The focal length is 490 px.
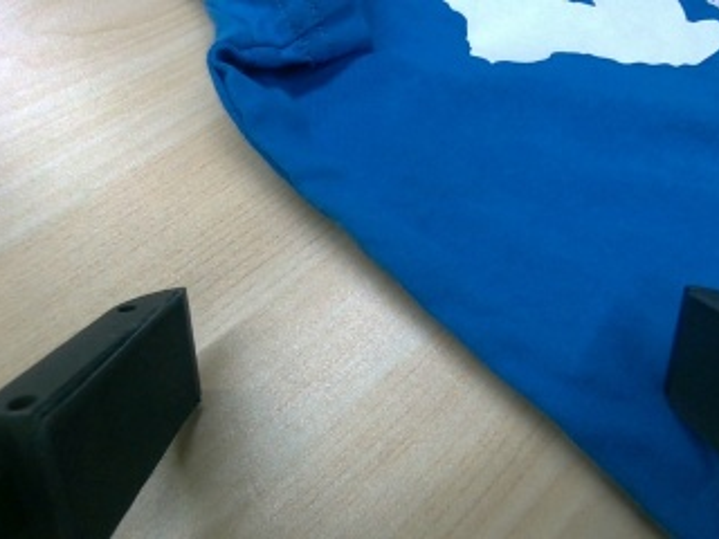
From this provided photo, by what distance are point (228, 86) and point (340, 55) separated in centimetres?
3.3

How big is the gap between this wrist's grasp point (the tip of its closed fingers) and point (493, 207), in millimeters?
26

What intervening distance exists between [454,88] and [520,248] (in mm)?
50

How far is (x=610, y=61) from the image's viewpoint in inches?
5.20

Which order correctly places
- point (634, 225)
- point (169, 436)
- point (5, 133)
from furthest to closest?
point (5, 133)
point (634, 225)
point (169, 436)

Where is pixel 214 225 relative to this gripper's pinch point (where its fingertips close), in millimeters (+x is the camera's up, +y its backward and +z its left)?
(18, -4, 51)

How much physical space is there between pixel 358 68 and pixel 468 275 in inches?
2.64

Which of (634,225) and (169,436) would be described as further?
(634,225)

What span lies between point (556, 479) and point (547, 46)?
0.115m

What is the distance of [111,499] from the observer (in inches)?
2.54

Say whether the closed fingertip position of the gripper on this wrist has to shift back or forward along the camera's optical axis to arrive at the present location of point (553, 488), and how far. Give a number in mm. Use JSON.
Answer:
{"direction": "back", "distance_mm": 26}

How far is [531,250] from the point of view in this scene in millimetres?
108

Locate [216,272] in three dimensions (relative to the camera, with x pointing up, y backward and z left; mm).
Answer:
(-1, -111, 31)

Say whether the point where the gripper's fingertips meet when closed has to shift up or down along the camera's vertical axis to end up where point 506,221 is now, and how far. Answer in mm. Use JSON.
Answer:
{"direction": "up", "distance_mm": 19}

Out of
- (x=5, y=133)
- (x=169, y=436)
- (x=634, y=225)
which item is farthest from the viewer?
(x=5, y=133)

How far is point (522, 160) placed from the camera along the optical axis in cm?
11.9

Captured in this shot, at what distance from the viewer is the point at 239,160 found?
12.5cm

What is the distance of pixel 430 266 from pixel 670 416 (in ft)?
0.176

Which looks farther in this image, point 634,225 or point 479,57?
point 479,57

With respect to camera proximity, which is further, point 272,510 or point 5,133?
point 5,133

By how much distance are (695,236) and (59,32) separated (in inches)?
7.27

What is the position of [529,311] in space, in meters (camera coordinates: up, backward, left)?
(-0.009, -0.101, -0.036)

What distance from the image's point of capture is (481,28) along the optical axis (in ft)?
0.457

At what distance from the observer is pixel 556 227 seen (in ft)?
0.360

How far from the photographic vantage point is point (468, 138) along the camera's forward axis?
12.2 centimetres

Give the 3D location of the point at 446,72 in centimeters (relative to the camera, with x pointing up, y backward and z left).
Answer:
(5.4, -13.2, -2.4)

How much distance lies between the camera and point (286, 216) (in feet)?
0.383
